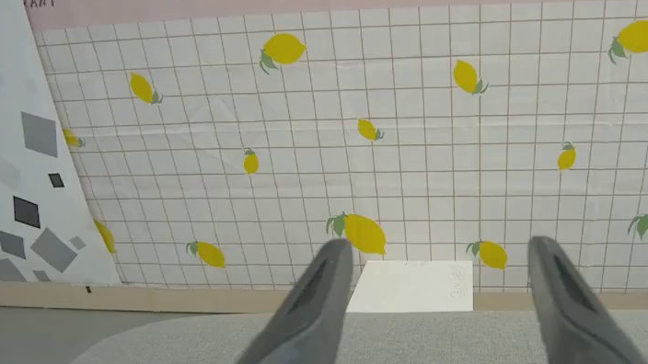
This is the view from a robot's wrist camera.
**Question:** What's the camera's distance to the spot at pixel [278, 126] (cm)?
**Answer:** 90.8 cm

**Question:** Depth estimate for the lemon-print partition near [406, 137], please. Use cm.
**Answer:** 84.4 cm

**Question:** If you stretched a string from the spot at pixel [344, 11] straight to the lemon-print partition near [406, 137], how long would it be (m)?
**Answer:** 0.237 m

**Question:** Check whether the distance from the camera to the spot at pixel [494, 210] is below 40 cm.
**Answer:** no

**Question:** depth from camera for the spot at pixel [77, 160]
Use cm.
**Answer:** 105.8 cm

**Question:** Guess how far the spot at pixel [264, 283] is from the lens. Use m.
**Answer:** 1.053 m

